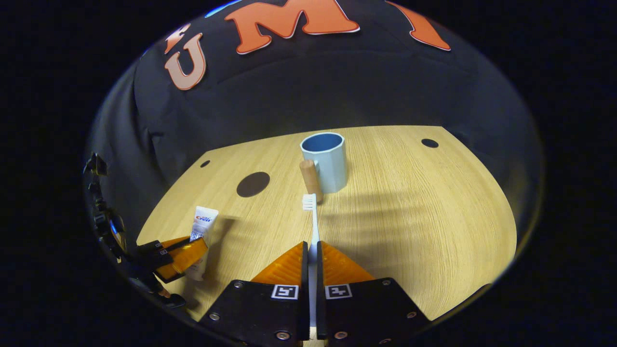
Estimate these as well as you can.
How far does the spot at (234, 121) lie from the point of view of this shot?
50.1 centimeters
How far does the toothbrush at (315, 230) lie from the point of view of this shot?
15.1 centimeters
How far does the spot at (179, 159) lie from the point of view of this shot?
49.6 centimeters
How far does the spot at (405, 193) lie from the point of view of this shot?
22.6 centimeters
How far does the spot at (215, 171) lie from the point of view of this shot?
43.1 centimeters
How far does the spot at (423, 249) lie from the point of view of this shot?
14.1 centimeters
